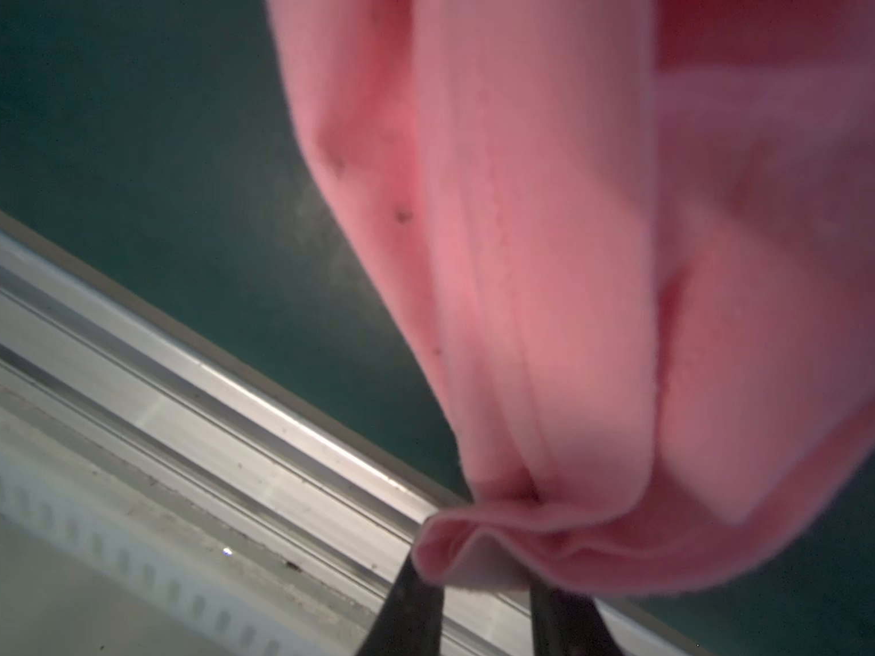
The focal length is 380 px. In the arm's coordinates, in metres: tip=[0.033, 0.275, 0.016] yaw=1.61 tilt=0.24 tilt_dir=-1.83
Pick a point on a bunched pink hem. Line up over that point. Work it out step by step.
Bunched pink hem: at (550, 534)
Where the gripper would land: (478, 518)
Error right in the picture ≈ 0.018 m
Error up in the picture ≈ 0.016 m (as if seen from straight overhead; perspective puts the point's pixel below the landing spot)
Picture right, in the arm's axes = (cos(yaw), sin(yaw)) = (cos(1.61), sin(1.61)) = (-0.039, 0.999)
Picture up, in the arm's axes = (-sin(yaw), cos(yaw)) = (-0.999, -0.039)
Move = error right × picture right + error up × picture up = 0.018 × (-0.039, 0.999) + 0.016 × (-0.999, -0.039) = (-0.017, 0.017) m
Goal = tip + move = (0.033, 0.275) + (-0.017, 0.017) = (0.016, 0.292) m
Length of the move = √((-0.017)² + 0.017²) = 0.024 m
Lined up before the move (within 0.02 m)? 0.024 ≥ 0.02, so no
